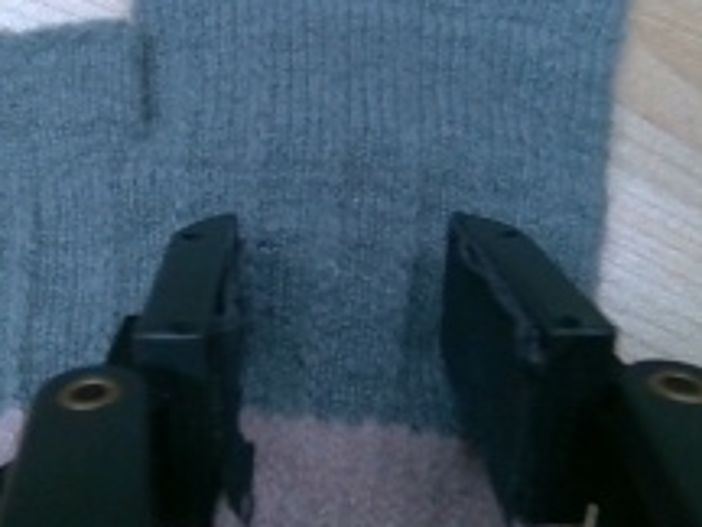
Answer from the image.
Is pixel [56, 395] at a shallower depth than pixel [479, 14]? yes
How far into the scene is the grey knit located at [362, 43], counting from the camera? I'd estimate 11.4 cm.
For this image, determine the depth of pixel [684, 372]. That's 7.2 cm.
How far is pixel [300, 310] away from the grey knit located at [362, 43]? It's about 4.6 cm.
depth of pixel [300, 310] Looks like 9.9 cm.
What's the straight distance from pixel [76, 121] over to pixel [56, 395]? ~5.4 cm
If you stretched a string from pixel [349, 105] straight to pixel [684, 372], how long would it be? Approximately 6.0 cm.
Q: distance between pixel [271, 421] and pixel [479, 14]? I get 7.6 cm.
